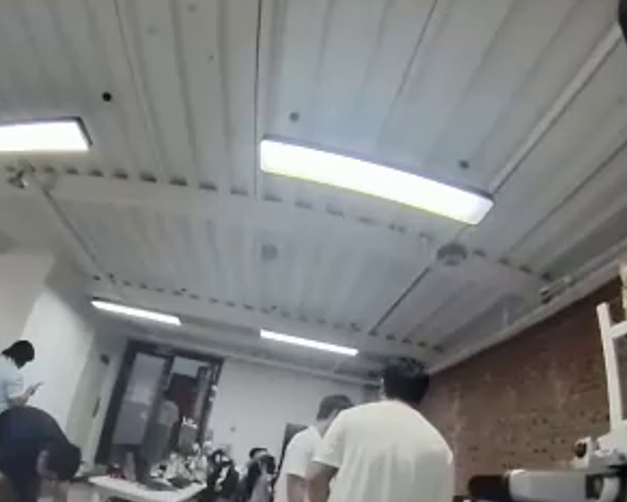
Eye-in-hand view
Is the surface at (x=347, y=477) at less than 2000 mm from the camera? Yes.
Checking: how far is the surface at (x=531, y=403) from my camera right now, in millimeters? About 2160 mm.
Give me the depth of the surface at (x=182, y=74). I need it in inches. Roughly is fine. About 69 in.
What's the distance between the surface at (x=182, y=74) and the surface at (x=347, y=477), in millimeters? About 2122 mm.
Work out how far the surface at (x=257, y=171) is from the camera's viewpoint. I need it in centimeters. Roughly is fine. About 229 cm.
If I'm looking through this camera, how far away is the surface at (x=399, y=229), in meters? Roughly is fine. About 2.52 m.
